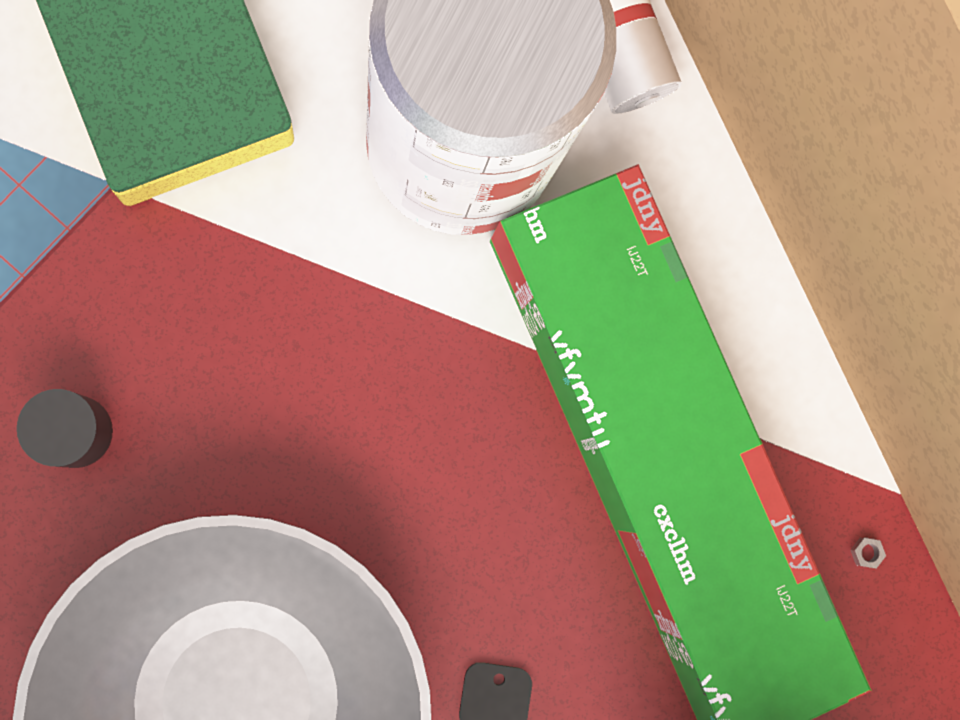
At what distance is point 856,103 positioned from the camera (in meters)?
0.39

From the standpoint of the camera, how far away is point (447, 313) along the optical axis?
481 millimetres

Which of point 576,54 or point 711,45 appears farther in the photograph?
point 711,45

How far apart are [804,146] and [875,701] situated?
0.19 metres

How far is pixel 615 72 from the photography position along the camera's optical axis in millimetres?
471

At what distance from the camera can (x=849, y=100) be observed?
395 millimetres

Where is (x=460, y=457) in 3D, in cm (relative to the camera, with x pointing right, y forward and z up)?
(-0.7, 47.8, -3.3)

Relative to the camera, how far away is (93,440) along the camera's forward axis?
438mm

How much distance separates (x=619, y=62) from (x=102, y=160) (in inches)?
6.83

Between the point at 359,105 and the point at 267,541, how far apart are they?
0.507 ft

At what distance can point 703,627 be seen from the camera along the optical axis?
0.44 meters

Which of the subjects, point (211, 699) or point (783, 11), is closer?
point (783, 11)

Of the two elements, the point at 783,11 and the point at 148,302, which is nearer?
the point at 783,11

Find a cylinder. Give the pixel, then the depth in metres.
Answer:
[64, 429], 0.437 metres

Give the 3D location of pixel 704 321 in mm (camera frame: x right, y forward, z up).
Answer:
(72, 449, 12)

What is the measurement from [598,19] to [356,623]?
206mm

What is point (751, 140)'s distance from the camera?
0.48 metres

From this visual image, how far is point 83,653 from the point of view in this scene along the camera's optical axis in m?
0.44

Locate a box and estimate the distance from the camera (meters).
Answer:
(676,455), 0.444 meters
